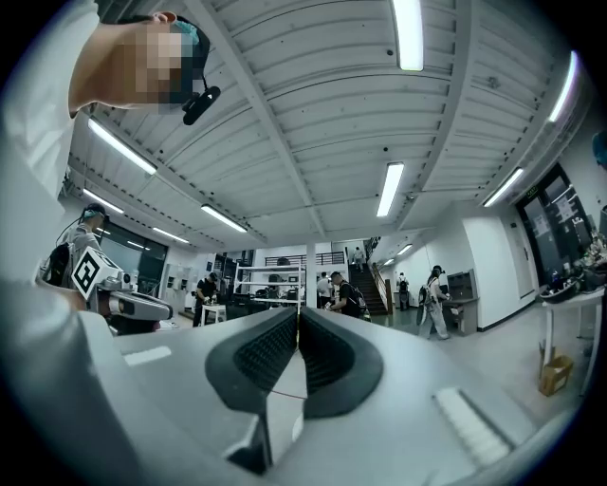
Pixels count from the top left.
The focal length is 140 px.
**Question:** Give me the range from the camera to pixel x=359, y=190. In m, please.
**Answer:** Pixel x=359, y=190 lies at roughly 2.535 m from the camera.

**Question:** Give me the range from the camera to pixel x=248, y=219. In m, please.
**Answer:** Pixel x=248, y=219 lies at roughly 3.577 m from the camera.

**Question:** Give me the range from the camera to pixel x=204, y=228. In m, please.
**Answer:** Pixel x=204, y=228 lies at roughly 3.980 m from the camera.

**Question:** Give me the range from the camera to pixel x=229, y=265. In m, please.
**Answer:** Pixel x=229, y=265 lies at roughly 5.137 m from the camera.

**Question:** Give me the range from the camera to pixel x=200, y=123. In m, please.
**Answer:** Pixel x=200, y=123 lies at roughly 1.291 m from the camera.

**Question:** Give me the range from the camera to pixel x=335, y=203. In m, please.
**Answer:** Pixel x=335, y=203 lies at roughly 2.881 m from the camera.

